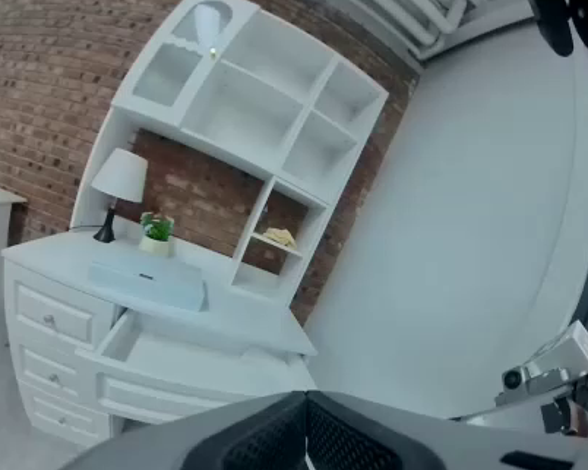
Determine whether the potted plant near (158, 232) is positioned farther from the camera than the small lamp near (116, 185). Yes.
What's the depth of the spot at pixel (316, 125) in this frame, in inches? 39.9 inches.
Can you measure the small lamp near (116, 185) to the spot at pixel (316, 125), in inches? 33.9 inches.
